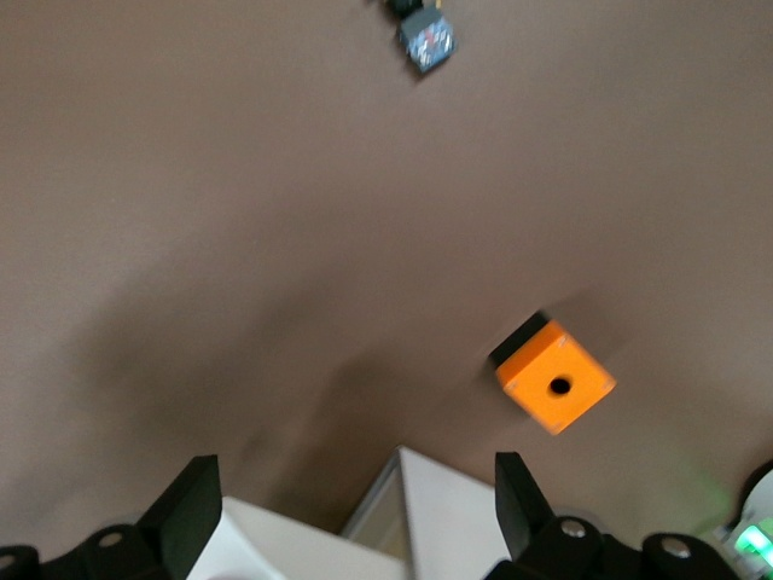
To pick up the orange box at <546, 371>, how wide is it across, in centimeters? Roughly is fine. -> 10 centimeters
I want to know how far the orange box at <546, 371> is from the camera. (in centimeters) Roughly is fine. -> 42 centimeters
